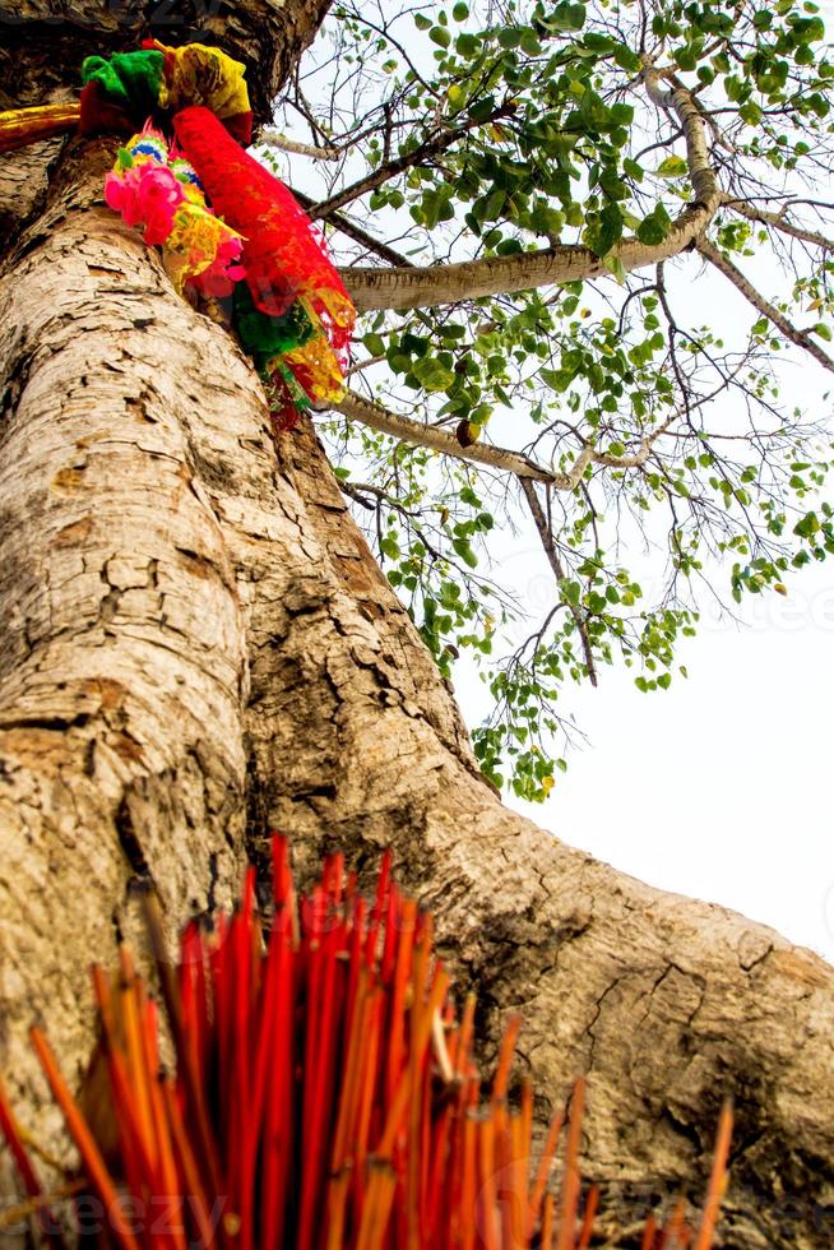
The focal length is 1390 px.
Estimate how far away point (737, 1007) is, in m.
1.528
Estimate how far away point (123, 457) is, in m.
1.815
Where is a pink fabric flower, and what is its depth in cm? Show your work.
Pixel: (146, 198)
Endpoints: (121, 174), (172, 225)
Size in pixels = sqrt((172 - 121)^2 + (225 - 174)^2) = 72 px
True size ≈ 12.5 cm
Distance from the camera = focal length * true size / size in pixels = 1390 * 12.5 / 72 = 241.3 cm
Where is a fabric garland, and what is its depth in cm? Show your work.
Pixel: (174, 214)
Endpoints: (124, 147), (231, 292)
Size in pixels = sqrt((231 - 124)^2 + (292 - 147)^2) = 180 px
True size ≈ 31.3 cm
Distance from the camera = focal length * true size / size in pixels = 1390 * 31.3 / 180 = 241.7 cm
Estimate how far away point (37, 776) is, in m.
1.385
